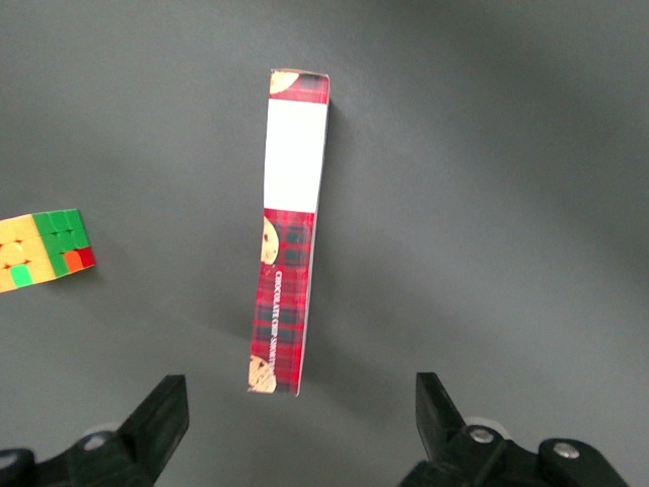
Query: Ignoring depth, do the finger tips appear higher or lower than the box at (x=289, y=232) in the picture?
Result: lower
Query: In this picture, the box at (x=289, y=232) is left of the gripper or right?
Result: left
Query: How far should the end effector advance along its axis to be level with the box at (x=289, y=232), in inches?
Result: 4.8 inches
